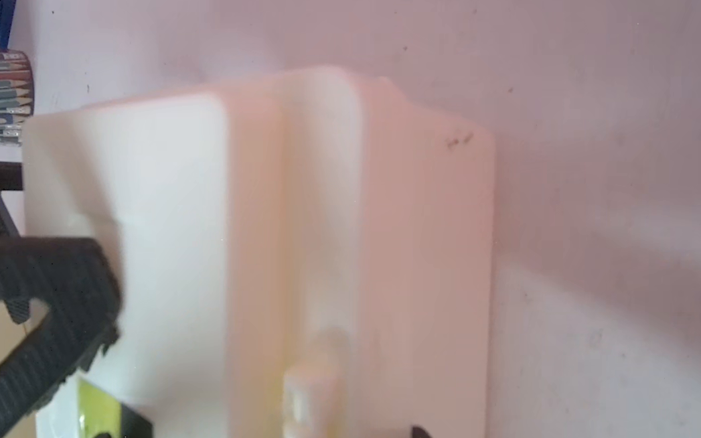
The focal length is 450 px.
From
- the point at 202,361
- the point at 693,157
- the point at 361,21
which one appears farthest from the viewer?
the point at 361,21

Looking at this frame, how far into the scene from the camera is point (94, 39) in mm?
289

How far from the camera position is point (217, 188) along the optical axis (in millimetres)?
74

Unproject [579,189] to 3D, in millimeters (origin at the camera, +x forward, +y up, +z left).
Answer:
(130, 8, -57)

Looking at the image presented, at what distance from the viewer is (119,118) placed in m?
0.085

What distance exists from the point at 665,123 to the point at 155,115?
116 millimetres

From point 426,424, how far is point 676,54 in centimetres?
9.9

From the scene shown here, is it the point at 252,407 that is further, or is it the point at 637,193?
the point at 637,193

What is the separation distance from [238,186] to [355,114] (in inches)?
0.89

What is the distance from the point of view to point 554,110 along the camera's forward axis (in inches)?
5.22

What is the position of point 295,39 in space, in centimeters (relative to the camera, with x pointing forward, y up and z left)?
(18.3, 7.0, 2.4)

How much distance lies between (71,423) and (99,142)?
0.216 ft

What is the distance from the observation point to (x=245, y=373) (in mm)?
82

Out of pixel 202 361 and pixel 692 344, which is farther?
pixel 692 344

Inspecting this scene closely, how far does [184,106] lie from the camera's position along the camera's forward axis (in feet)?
0.245

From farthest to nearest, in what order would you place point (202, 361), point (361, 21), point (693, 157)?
1. point (361, 21)
2. point (693, 157)
3. point (202, 361)

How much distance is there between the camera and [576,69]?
5.09 inches

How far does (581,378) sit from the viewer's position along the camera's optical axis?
5.20 inches

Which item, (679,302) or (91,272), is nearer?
(91,272)

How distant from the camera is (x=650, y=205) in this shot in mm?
122

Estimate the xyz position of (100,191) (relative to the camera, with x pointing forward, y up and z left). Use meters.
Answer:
(0.091, 0.006, 0.055)

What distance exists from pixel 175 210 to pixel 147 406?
0.131 ft
